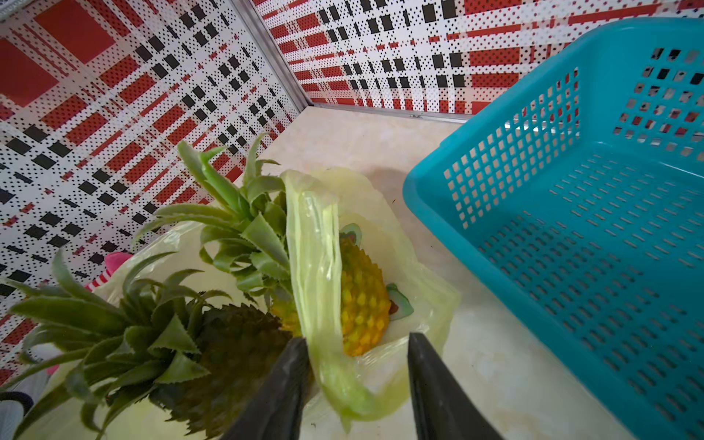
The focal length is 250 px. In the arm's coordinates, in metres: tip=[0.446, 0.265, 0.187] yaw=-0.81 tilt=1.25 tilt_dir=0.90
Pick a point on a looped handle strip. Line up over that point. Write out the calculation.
Looped handle strip: pixel (316, 274)
Spot straight below the gripper: (432, 418)
Offset right in the picture ≈ -0.015 m
Offset up in the picture ≈ 0.031 m
Picture right, in the arm's axes = (cos(yaw), sin(yaw)) = (cos(-0.81), sin(-0.81)) = (0.689, -0.724)
Picture up, in the arm's axes = (-sin(yaw), cos(yaw)) = (0.724, 0.689)
Move = offset right × picture right + offset up × picture up = -0.015 × (0.689, -0.724) + 0.031 × (0.724, 0.689) = (0.012, 0.032) m
Target = tip + move = (0.446, 0.265) + (0.012, 0.032) = (0.458, 0.297) m
Distance to move = √(0.012² + 0.032²) = 0.034 m
Lined up already (within 0.02 m)? 0.034 ≥ 0.02, so no
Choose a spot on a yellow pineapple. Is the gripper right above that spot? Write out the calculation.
Yellow pineapple: pixel (361, 301)
Spot straight below the gripper: (432, 418)
Offset right in the picture ≈ -0.031 m
Offset up in the picture ≈ 0.066 m
Picture right, in the arm's axes = (cos(yaw), sin(yaw)) = (cos(-0.81), sin(-0.81)) = (0.689, -0.724)
Picture up, in the arm's axes = (-sin(yaw), cos(yaw)) = (0.724, 0.689)
Move = offset right × picture right + offset up × picture up = -0.031 × (0.689, -0.724) + 0.066 × (0.724, 0.689) = (0.026, 0.068) m
Target = tip + move = (0.446, 0.265) + (0.026, 0.068) = (0.472, 0.333) m
Distance to move = √(0.026² + 0.068²) = 0.073 m
Lined up (within 0.02 m)? 0.073 ≥ 0.02, so no
